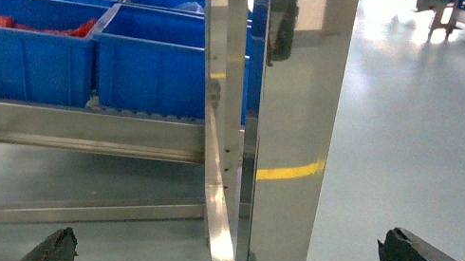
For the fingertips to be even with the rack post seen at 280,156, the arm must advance 8.9 centimetres.
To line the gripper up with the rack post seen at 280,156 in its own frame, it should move 3.4 centimetres right and 2.7 centimetres down.
